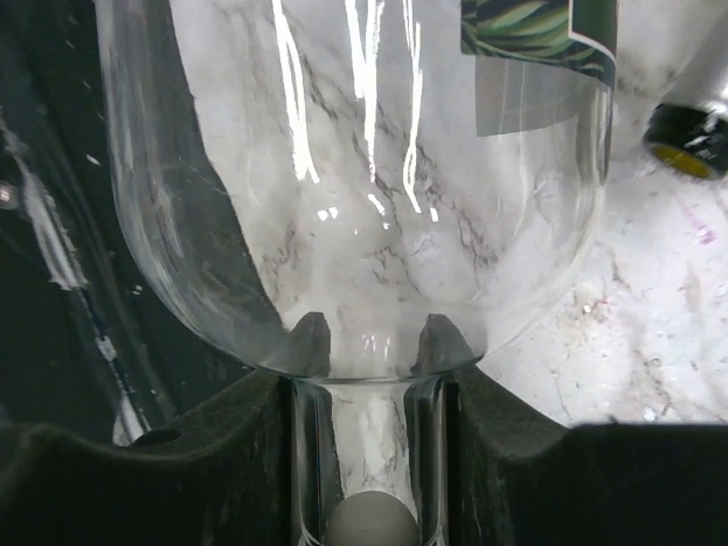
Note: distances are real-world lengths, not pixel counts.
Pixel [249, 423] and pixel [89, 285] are 0.191 m apart.
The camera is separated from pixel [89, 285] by 0.238 m.
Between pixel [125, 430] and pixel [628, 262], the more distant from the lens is pixel [125, 430].
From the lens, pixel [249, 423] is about 0.081 m away.
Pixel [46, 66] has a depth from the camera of 0.229 m.
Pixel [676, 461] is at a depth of 0.032 m.
